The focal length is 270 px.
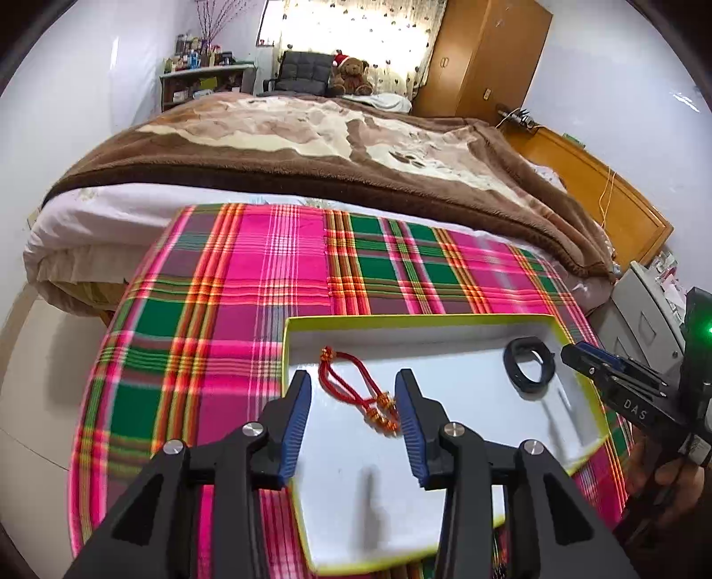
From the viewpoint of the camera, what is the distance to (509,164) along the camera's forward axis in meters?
1.05

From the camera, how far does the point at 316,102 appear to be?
47.51 inches

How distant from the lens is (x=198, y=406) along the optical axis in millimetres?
147

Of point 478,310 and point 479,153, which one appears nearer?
point 478,310

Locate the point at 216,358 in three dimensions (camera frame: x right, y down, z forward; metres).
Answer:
(-0.094, 0.036, 0.173)

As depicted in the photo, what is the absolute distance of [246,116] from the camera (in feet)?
2.46

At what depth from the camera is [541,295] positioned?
1.041ft

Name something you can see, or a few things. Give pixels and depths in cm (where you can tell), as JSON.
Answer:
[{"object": "black band bracelet", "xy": [530, 365]}, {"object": "brown blanket", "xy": [312, 151], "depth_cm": 59.8}, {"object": "grey cabinet", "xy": [645, 320]}]

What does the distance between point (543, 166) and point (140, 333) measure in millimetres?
1819

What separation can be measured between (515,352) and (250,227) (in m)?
0.30

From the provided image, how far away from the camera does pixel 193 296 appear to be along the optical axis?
0.655 ft

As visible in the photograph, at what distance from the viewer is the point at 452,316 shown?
204mm

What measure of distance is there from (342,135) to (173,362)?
35.59 inches

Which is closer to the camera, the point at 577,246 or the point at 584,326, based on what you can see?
the point at 584,326

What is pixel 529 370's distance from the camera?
22.5cm

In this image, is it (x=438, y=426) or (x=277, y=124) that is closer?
(x=438, y=426)

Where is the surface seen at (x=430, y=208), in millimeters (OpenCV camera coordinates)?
(144, -178, 459)

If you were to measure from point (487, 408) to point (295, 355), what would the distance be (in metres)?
0.15
